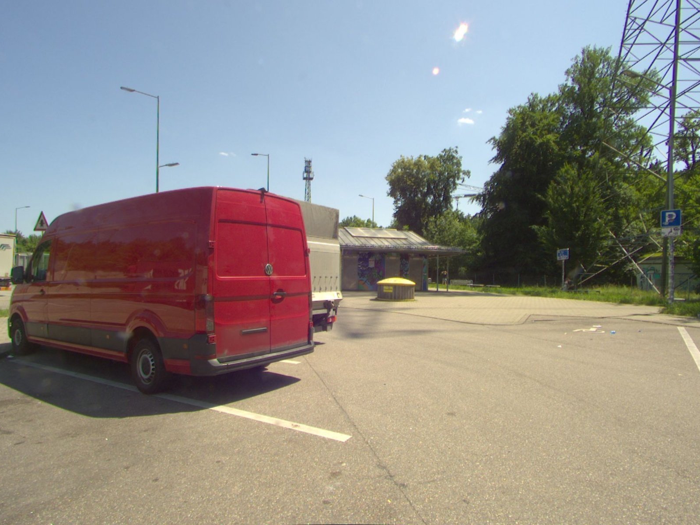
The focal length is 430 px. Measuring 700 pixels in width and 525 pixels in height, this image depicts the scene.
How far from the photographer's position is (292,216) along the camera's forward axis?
19.6 ft

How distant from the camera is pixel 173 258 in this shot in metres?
5.19

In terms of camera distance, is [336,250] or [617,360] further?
[336,250]

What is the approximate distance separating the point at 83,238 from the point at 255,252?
10.7ft

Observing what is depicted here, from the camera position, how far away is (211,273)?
4838mm

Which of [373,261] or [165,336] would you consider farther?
[373,261]

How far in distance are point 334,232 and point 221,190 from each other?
4.56 meters

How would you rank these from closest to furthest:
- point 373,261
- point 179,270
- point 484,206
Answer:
point 179,270 < point 373,261 < point 484,206

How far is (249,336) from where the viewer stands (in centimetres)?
524

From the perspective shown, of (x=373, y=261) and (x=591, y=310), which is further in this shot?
(x=373, y=261)

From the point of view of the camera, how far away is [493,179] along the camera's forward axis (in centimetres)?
5609

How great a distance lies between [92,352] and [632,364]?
8.49m

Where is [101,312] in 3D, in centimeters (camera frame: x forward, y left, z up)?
(604, 355, -68)

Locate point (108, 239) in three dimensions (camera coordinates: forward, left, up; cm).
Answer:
(617, 351, 32)

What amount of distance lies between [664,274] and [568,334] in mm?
26258

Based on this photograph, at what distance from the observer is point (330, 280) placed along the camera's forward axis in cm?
927

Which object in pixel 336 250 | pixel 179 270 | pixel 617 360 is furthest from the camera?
pixel 336 250

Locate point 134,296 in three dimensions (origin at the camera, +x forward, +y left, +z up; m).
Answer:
(5.57, 2.83, -0.43)

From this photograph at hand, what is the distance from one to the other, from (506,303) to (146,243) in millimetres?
18200

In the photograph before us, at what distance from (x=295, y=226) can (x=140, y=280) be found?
7.02 feet

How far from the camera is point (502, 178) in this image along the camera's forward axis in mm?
52648

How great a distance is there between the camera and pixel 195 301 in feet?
16.0

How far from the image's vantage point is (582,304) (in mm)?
20280
